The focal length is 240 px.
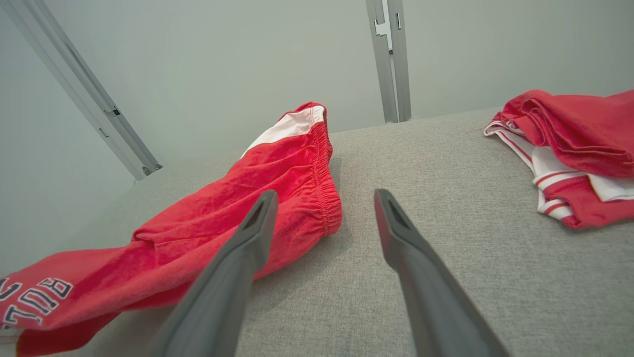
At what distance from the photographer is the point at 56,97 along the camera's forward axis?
711 mm

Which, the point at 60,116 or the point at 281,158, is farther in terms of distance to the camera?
the point at 60,116

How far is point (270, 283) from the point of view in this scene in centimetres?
21.6

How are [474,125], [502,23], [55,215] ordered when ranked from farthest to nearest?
1. [55,215]
2. [502,23]
3. [474,125]

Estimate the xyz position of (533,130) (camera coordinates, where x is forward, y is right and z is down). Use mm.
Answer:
(229, 208, -45)

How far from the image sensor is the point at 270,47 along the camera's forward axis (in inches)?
26.19

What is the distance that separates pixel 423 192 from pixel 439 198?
0.052 feet

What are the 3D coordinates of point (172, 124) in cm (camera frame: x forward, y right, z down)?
(90.3, -53.7, -19.4)

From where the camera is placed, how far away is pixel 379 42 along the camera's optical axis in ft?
1.967

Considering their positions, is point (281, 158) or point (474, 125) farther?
point (474, 125)

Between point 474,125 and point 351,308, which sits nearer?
point 351,308

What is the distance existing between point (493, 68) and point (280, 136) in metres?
0.581

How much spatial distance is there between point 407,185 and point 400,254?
19.6 cm

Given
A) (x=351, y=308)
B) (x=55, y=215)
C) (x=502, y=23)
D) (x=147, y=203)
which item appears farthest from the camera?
(x=55, y=215)

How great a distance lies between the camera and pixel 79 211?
739 millimetres

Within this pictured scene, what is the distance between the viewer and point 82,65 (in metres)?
0.814

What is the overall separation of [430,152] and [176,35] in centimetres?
78.3

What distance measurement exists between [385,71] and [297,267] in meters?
0.582

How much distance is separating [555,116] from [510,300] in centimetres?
17.6

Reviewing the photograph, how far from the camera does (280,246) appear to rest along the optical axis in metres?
0.188

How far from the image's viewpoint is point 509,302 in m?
0.151

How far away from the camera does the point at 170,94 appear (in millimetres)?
825

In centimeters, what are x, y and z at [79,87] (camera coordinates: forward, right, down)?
(77.7, -78.5, -29.7)
